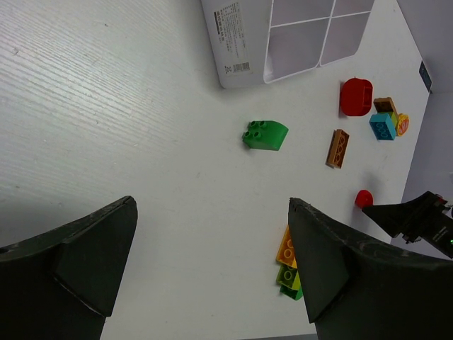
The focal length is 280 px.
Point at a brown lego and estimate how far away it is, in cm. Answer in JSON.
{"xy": [338, 145], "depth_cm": 48.6}
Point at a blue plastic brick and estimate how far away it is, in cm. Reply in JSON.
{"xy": [381, 123], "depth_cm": 55.5}
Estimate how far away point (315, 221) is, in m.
0.106
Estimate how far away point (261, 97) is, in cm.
37.1
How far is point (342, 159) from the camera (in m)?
0.495
